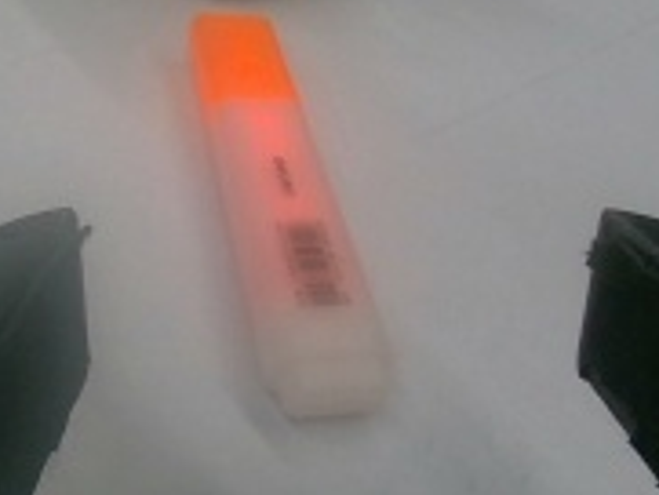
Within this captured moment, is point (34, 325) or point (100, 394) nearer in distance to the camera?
point (34, 325)

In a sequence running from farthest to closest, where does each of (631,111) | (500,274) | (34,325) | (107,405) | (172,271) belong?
(631,111) > (500,274) > (172,271) > (107,405) > (34,325)

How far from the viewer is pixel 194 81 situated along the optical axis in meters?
0.217

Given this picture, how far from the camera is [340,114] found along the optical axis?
22.4 cm

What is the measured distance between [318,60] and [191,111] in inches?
2.00

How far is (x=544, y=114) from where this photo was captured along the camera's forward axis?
25.2 cm

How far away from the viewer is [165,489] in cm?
13.5

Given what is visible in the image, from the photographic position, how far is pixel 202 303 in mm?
165

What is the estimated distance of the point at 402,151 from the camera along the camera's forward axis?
0.220m

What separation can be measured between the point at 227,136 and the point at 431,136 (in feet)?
0.226

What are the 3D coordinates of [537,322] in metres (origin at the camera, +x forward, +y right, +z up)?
(0.187, 0.047, -0.017)

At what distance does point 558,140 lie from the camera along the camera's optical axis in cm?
24.3

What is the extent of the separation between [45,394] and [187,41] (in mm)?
168

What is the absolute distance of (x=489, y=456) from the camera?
15.8 centimetres

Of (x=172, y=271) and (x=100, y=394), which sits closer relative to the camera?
(x=100, y=394)

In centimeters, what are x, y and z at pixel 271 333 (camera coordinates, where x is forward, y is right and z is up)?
(15.0, -1.1, -1.6)

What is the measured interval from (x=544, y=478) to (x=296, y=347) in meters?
0.056

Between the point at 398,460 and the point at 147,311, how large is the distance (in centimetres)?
5.8

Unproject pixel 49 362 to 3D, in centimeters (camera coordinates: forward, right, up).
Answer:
(8.2, -3.0, -1.2)

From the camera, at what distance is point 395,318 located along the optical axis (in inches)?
6.94

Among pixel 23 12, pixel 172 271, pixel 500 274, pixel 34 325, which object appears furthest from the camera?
pixel 23 12

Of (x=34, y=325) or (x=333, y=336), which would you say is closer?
(x=34, y=325)
